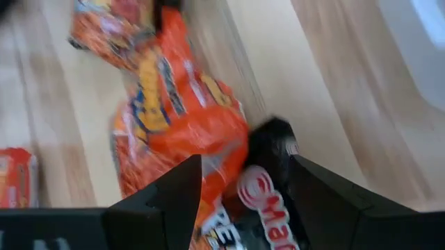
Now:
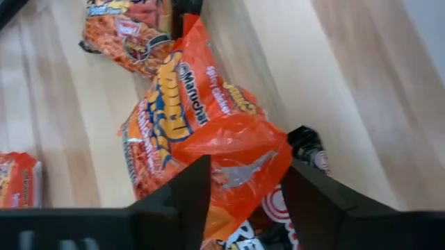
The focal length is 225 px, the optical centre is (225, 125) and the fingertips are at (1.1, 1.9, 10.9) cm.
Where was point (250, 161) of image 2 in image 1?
[221, 152]
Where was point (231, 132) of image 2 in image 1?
[206, 126]
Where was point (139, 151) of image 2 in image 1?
[123, 143]
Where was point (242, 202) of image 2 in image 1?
[214, 190]
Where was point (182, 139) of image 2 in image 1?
[160, 131]
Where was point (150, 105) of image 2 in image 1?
[133, 100]
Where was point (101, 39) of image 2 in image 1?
[88, 37]
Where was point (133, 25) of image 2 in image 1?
[116, 22]
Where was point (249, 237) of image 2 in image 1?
[225, 224]
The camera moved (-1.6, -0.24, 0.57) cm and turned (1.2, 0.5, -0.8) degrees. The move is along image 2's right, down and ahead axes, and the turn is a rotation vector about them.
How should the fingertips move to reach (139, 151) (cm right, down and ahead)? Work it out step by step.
In image 1: (123, 143)
Lens distortion: small
With the camera's turn undone = (123, 143) rotated by (-1.2, -0.5, 0.8) degrees = (120, 146)
Shift in x = 120 - 139 = -19 px
Pixels from centre = 120 - 225 = -105 px
Depth = (focal length * move right - pixels from centre * move ahead) / shift = (225 * (-1.6) - (-105) * 0.57) / (-19) = (-360 - (-59.85)) / (-19) = -300.15 / (-19) = 15.8 cm
Right of the camera = (x - centre x) * depth / focal length = (139 - 225) * 15.8 / 225 = -6.0 cm
Down from the camera = (y - centre y) * depth / focal length = (151 - 125) * 15.8 / 225 = 1.8 cm
Offset = (right, down, depth) - fingertips = (-6.0, 1.8, 15.8) - (1.1, 1.9, 10.9) = (-7.1, -0.1, 4.9) cm
Between the fingers? no
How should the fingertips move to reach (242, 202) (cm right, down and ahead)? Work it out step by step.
In image 1: (214, 190)
Lens distortion: small
With the camera's turn undone = (214, 190) rotated by (-1.2, -0.5, 0.8) degrees = (211, 195)
Shift in x = 211 - 242 = -31 px
Pixels from centre = 211 - 225 = -14 px
Depth = (focal length * move right - pixels from centre * move ahead) / shift = (225 * (-1.6) - (-14) * 0.57) / (-31) = (-360 - (-7.98)) / (-31) = -352.02 / (-31) = 11.4 cm
Right of the camera = (x - centre x) * depth / focal length = (242 - 225) * 11.4 / 225 = 0.9 cm
Down from the camera = (y - centre y) * depth / focal length = (202 - 125) * 11.4 / 225 = 3.9 cm
Offset = (right, down, depth) - fingertips = (0.9, 3.9, 11.4) - (1.1, 1.9, 10.9) = (-0.2, 2.0, 0.5) cm
Between the fingers? no
